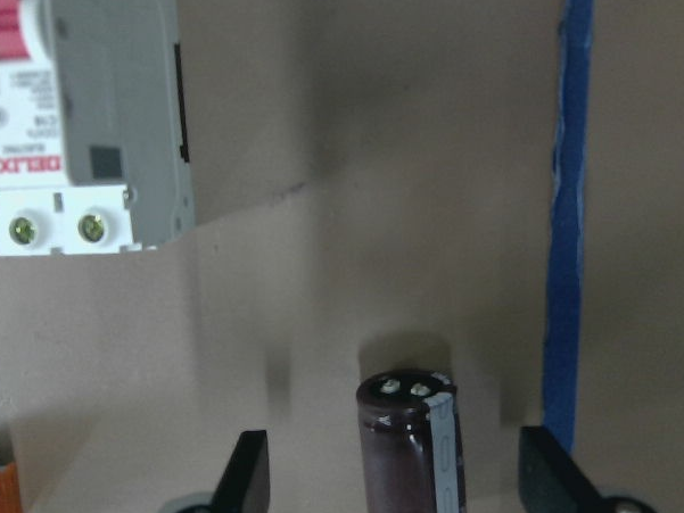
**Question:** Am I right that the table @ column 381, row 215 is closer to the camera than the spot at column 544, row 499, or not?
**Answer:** No

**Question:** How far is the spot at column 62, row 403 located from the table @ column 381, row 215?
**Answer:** 13 centimetres

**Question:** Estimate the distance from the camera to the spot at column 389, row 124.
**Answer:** 16 centimetres

